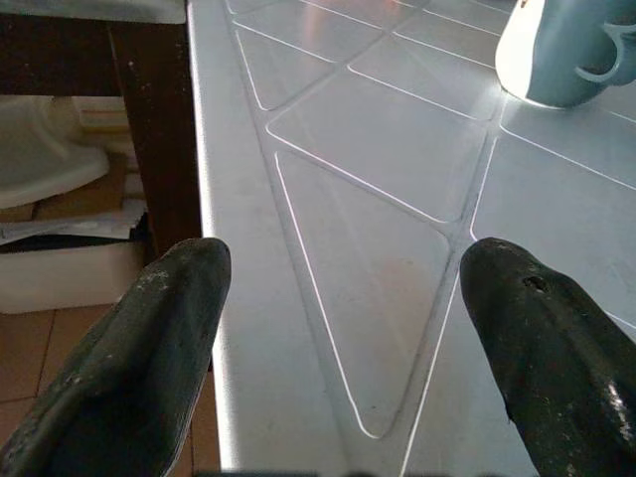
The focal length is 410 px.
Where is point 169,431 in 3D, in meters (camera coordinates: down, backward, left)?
(0.032, -0.068, 0.026)

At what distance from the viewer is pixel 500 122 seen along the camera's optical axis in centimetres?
24.0

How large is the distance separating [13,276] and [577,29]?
1.013m

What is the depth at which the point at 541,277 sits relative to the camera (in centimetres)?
7.8

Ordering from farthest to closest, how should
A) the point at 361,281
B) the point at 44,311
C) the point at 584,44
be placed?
the point at 44,311
the point at 584,44
the point at 361,281

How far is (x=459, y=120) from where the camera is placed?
234 mm

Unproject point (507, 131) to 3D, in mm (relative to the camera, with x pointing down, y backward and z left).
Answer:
(-63, -233, -108)

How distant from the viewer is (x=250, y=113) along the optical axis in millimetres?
207

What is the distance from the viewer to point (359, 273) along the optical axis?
0.138 metres

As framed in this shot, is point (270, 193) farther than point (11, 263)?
No

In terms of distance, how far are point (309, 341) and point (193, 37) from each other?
0.246 metres

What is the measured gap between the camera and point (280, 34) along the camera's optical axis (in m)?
0.298

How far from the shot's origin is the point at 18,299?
883 mm

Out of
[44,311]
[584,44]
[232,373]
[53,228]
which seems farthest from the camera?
[44,311]

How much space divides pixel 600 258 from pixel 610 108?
0.602ft

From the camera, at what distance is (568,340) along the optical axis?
0.064 m

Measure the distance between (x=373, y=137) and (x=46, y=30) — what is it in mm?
288

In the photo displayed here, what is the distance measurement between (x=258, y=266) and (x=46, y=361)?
937 millimetres

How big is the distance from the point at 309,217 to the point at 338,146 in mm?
55

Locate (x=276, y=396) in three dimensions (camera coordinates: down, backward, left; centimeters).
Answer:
(4.1, -10.4, 1.2)

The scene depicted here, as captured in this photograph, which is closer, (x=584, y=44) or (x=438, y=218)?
(x=438, y=218)

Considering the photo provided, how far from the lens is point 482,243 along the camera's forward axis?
3.89 inches

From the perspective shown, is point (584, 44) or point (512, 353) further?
point (584, 44)
